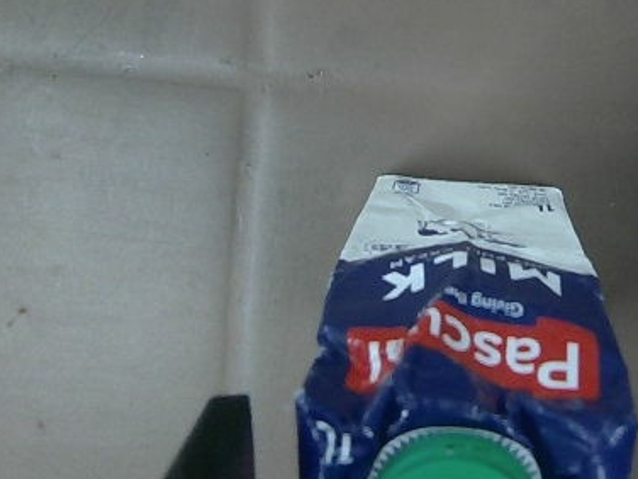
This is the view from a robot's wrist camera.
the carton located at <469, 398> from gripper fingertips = 19 mm
